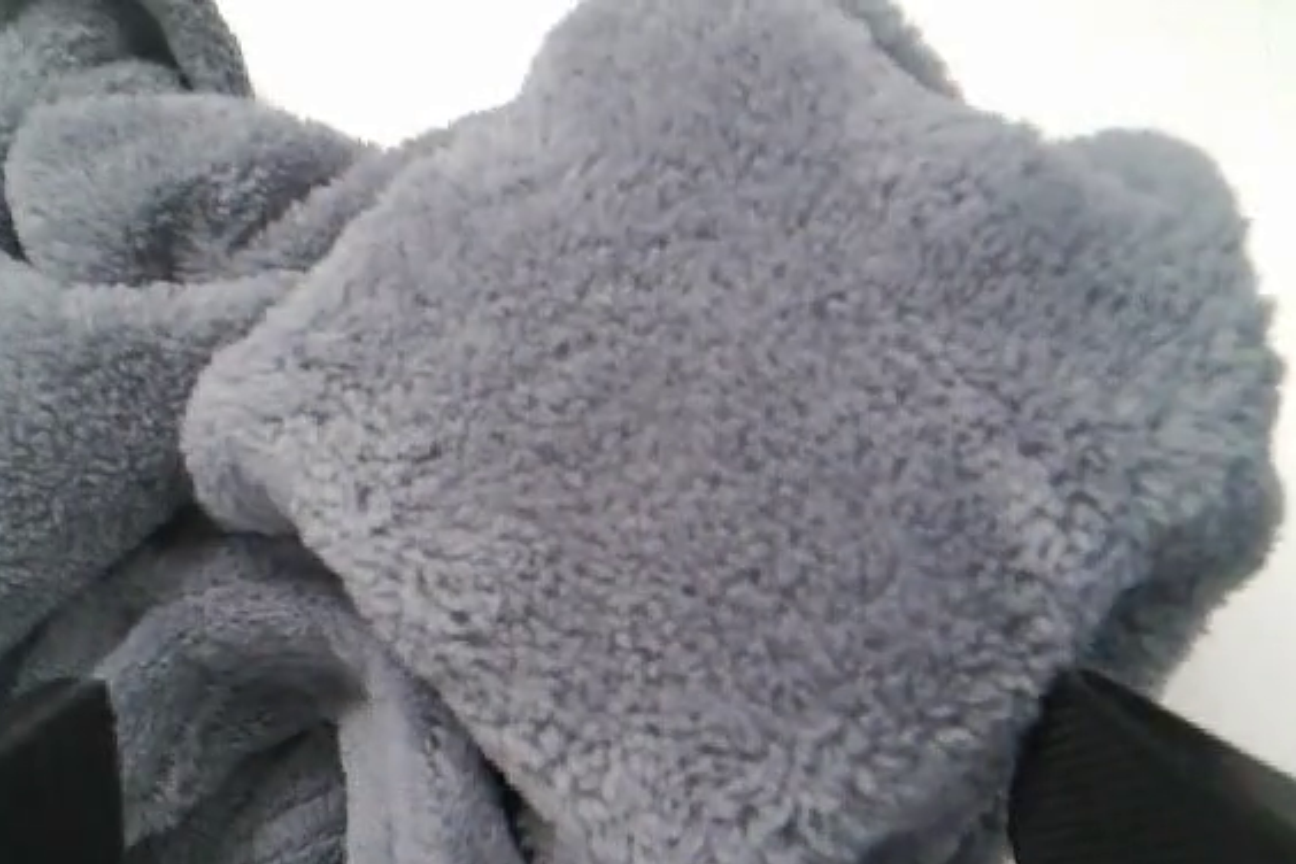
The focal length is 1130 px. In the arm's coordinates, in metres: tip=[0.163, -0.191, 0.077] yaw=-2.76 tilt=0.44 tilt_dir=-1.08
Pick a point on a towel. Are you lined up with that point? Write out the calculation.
Towel: at (699, 531)
Spot straight below the gripper: (572, 801)
Offset right in the image ≈ 0.013 m
Offset up in the image ≈ 0.028 m
Image right, in the arm's axes = (cos(yaw), sin(yaw)) = (cos(-2.76), sin(-2.76)) = (-0.928, -0.372)
Image up, in the arm's axes = (-sin(yaw), cos(yaw)) = (0.372, -0.928)
Move = offset right * image right + offset up * image up = 0.013 * (-0.928, -0.372) + 0.028 * (0.372, -0.928) = (-0.002, -0.031) m
Goal = tip + move = (0.163, -0.191) + (-0.002, -0.031) = (0.161, -0.222) m
Length of the move = sqrt((-0.002)^2 + (-0.031)^2) = 0.031 m
Lined up (within 0.02 m)? 0.031 >= 0.02, so no
